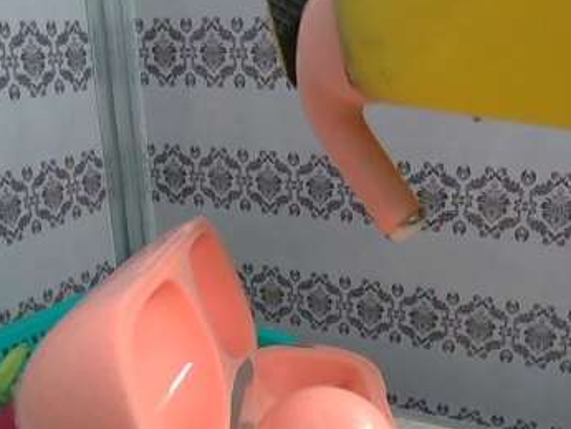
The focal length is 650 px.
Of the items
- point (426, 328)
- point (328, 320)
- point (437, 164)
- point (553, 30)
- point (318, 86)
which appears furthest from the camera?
point (328, 320)

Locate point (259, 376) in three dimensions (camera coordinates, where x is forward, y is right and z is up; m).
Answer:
(0.086, -0.004, -0.022)

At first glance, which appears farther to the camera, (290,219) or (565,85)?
(290,219)

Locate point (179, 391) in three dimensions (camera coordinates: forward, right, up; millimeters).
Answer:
(60, -10, -17)

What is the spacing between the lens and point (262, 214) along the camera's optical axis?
73.4 centimetres

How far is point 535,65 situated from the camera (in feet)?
0.194

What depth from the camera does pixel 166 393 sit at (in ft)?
0.188

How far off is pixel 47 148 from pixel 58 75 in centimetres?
7.5

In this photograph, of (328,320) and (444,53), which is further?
(328,320)

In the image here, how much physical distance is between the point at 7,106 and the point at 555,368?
0.593 metres

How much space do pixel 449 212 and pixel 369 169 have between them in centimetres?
58.1

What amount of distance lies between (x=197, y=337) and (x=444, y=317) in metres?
0.636

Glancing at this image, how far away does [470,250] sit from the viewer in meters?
0.645

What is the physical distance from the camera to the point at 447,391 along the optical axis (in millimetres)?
692

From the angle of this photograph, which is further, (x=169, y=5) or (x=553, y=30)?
(x=169, y=5)

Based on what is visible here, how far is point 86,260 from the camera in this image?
749 mm

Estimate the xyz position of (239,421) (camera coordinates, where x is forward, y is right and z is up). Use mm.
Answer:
(69, -5, -23)

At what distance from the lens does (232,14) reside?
0.686 m

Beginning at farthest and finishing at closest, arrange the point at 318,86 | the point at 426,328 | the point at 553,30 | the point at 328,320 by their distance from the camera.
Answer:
the point at 328,320 > the point at 426,328 > the point at 318,86 > the point at 553,30

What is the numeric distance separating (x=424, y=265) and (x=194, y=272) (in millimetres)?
607

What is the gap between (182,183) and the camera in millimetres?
765

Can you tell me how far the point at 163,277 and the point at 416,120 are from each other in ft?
1.946

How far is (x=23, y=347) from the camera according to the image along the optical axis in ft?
1.975
